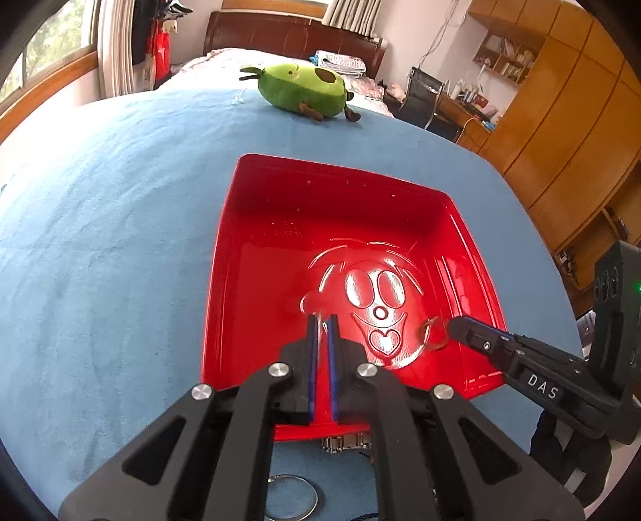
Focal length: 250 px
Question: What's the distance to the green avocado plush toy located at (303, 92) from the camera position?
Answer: It's roughly 38.2 cm from the lens.

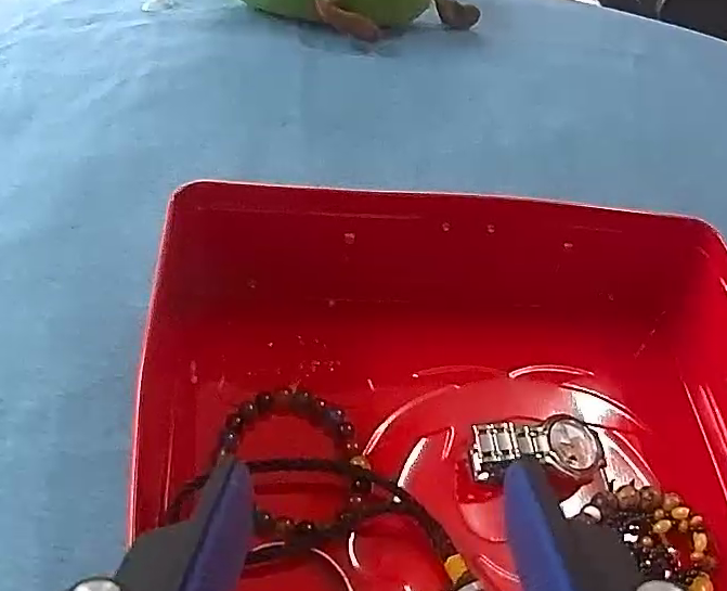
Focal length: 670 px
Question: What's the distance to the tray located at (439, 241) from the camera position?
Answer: It's roughly 28.9 cm from the lens.

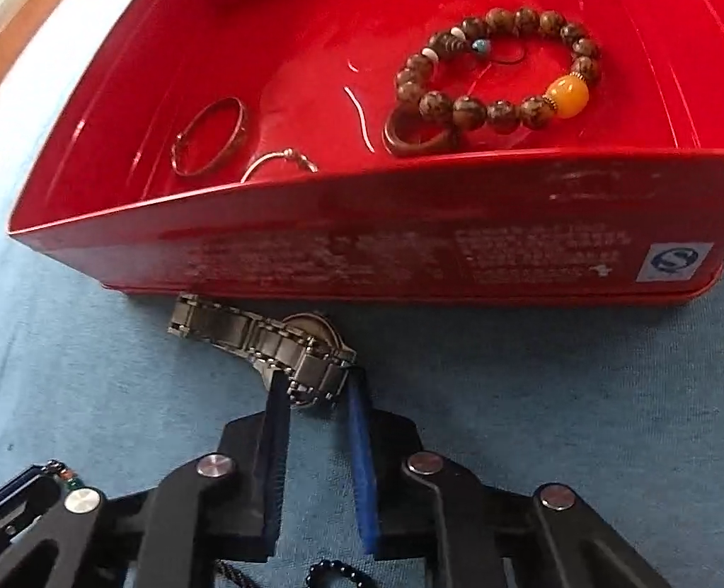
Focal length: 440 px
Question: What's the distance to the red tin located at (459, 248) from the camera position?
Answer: It's roughly 8.8 cm from the lens.

